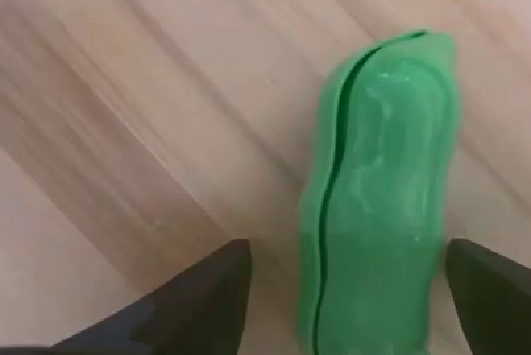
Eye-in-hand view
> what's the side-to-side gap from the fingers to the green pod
right: 0.1 cm
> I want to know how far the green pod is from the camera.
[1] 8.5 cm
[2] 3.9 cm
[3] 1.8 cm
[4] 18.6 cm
1
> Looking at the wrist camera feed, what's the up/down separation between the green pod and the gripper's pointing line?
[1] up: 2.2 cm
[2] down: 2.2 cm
1
